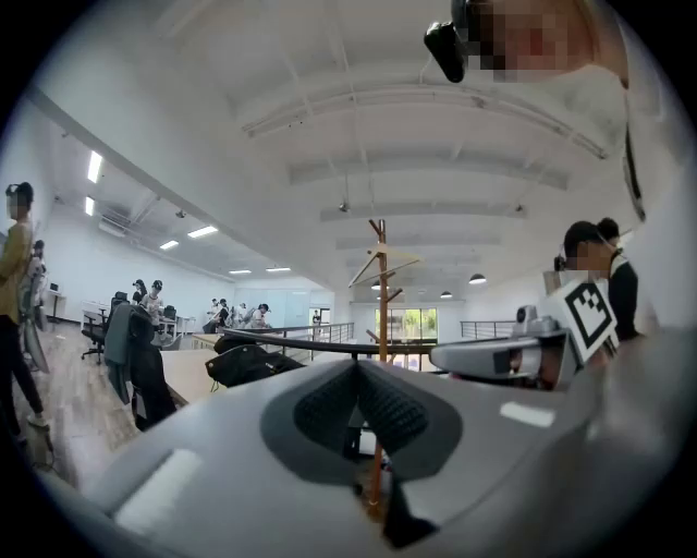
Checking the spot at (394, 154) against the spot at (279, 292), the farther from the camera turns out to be the spot at (279, 292).
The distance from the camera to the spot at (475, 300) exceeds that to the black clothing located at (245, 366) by 6.37m.
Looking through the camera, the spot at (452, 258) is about 6.22m away.
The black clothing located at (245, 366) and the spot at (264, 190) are 2.61m apart.
